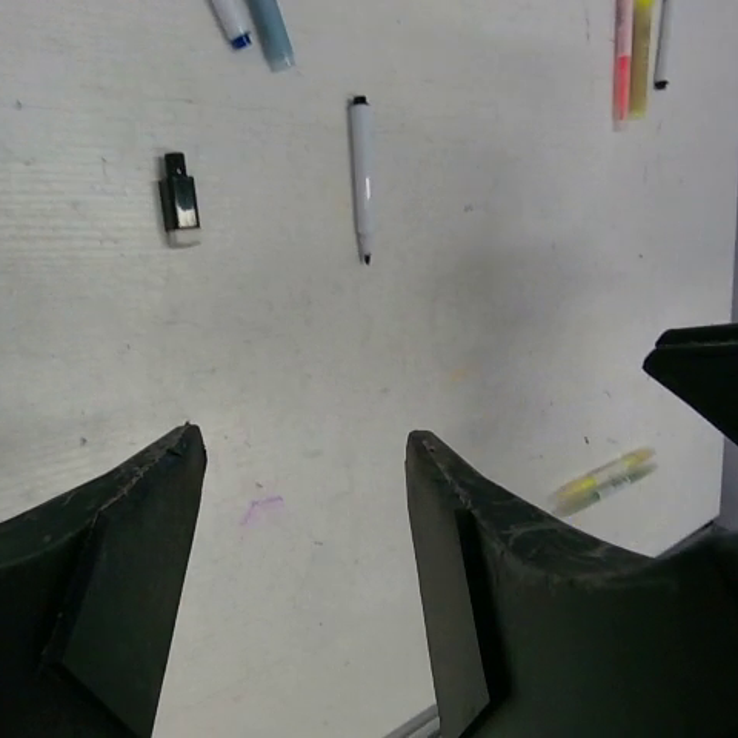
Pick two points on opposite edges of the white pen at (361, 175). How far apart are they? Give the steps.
Real span: about 8.6 cm
Edges: (360, 97), (363, 260)
Span in pixels = sqrt((363 - 360)^2 + (260 - 97)^2) = 163 px
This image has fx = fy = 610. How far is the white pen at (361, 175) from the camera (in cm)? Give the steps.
Depth = focal length * real span / span in pixels = 610 * 8.6 / 163 = 32.2 cm
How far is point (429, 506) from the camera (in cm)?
11.5
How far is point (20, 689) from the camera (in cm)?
6.7
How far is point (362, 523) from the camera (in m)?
0.365
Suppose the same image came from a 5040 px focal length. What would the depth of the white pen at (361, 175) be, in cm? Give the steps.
Depth = focal length * real span / span in pixels = 5040 * 8.6 / 163 = 265.9 cm
